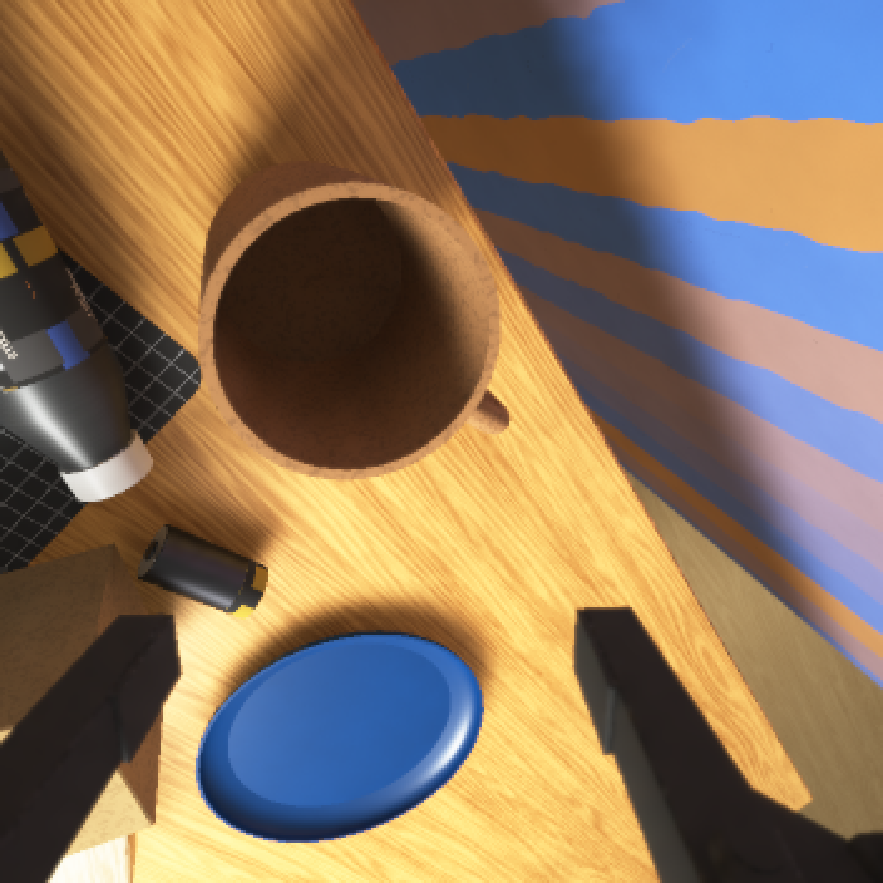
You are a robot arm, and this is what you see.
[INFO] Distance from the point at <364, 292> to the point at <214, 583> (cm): 14.0 centimetres
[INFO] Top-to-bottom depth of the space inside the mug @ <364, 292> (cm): 9.4 centimetres
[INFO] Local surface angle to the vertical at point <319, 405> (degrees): 0°
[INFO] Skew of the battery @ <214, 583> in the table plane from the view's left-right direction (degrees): 40°
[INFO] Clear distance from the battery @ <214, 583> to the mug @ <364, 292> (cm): 8.4 centimetres
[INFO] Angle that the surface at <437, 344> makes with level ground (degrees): 90°
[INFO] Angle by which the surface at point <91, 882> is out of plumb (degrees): 90°
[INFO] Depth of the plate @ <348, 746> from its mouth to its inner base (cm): 1.2 centimetres
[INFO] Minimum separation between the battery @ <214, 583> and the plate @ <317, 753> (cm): 3.8 centimetres
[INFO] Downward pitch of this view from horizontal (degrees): 58°
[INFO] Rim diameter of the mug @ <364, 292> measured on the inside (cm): 7.5 centimetres
